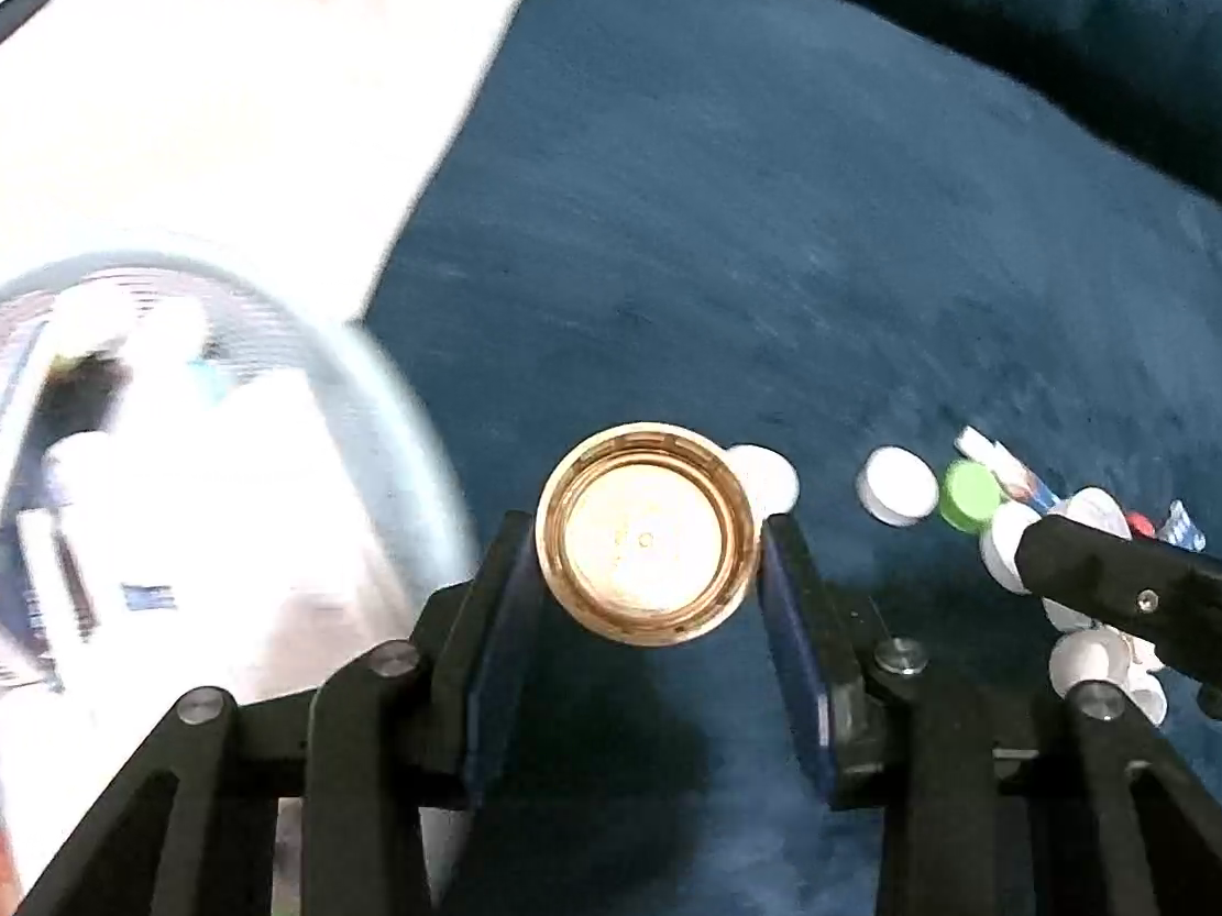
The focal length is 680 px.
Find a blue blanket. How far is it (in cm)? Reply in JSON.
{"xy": [771, 234], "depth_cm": 33.7}
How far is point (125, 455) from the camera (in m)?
0.149
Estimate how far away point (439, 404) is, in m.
0.256
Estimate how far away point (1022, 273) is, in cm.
35.9
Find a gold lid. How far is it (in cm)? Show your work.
Pixel: (650, 564)
Endpoints: (626, 644), (685, 429)
Size in pixels = √((685 - 626)² + (644 - 429)²) = 223 px
Actual size ≈ 4.2 cm
Distance = focal length · actual size / size in pixels = 680 · 4.2 / 223 = 12.8 cm
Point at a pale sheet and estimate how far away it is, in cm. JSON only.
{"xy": [166, 124], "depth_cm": 30.4}
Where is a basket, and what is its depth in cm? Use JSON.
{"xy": [397, 421], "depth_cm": 17.2}
